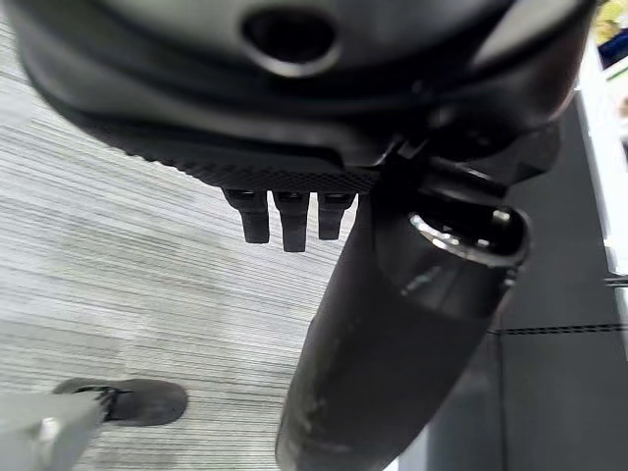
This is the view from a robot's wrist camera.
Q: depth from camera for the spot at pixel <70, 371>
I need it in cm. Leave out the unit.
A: 47.9
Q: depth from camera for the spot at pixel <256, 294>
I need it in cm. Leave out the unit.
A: 65.0
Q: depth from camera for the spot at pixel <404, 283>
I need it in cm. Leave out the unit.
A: 6.2
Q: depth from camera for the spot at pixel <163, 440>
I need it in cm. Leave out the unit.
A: 51.8
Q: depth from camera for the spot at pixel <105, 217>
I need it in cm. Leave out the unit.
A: 54.6
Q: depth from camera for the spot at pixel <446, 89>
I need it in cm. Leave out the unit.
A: 5.0
